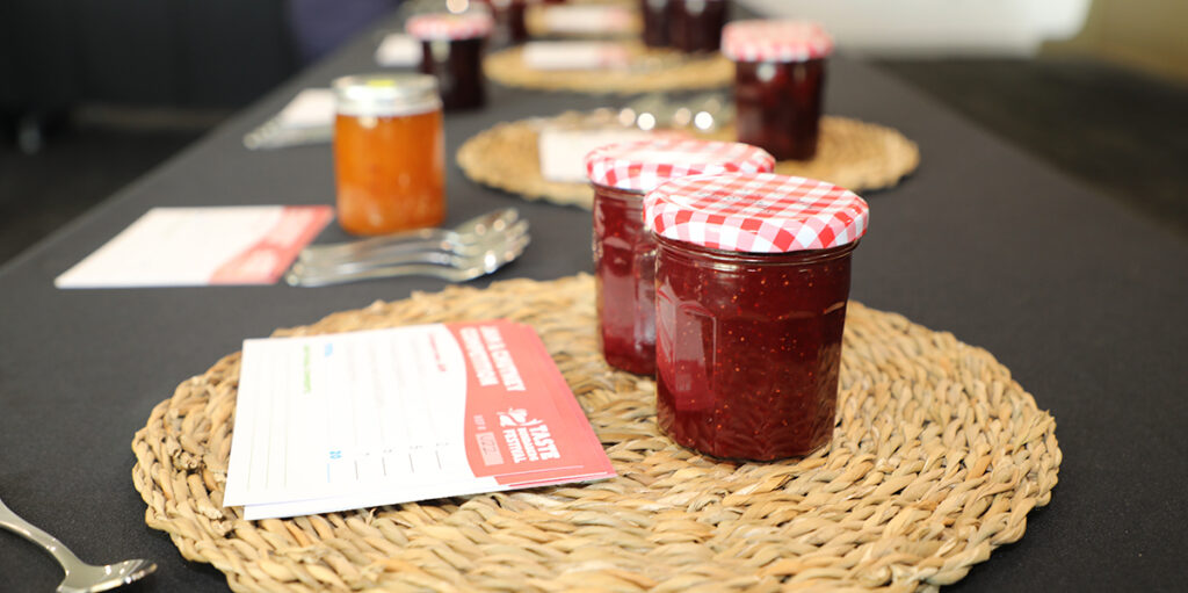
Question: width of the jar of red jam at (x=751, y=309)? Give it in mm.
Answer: I'd estimate 72 millimetres.

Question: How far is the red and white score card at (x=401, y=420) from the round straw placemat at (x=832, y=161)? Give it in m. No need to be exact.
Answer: Estimated: 0.48 metres.

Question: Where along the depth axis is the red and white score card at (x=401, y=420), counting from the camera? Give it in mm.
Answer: Around 641 millimetres.

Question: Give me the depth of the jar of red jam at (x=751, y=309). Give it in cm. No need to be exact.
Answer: It's roughly 59 centimetres from the lens.

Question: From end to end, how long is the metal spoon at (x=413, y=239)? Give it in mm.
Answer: Best guess, 123 millimetres.

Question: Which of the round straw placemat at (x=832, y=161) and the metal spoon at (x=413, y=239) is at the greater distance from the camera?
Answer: The round straw placemat is the farther one.

